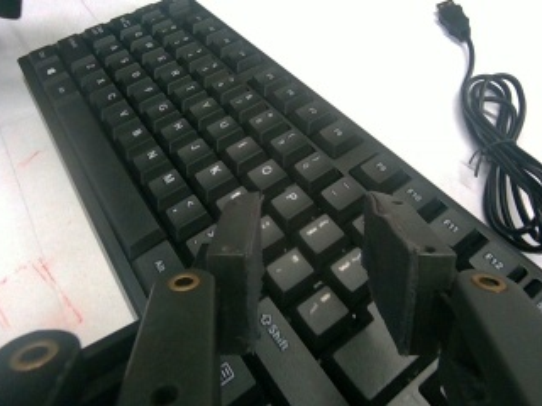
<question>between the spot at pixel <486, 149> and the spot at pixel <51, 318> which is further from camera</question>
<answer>spot at pixel <486, 149></answer>
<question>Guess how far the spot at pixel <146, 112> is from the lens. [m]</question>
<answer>0.195</answer>
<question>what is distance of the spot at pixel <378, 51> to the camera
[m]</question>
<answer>0.249</answer>
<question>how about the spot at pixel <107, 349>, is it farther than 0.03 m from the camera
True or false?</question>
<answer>true</answer>
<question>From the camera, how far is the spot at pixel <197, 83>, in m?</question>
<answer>0.205</answer>
